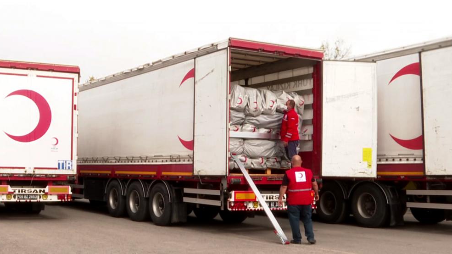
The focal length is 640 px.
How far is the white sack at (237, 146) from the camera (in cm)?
1255.5
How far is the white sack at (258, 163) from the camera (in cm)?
1284.4
